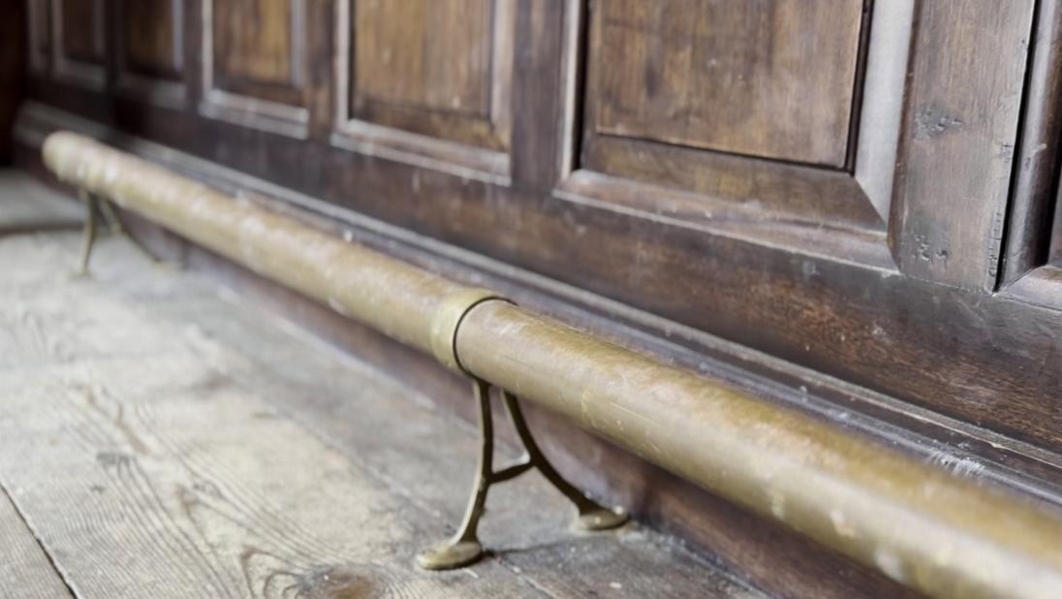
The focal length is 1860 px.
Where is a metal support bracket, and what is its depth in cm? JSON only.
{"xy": [484, 468], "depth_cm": 118.5}
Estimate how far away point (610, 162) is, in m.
1.267
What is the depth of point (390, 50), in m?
1.539
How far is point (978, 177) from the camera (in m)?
1.002
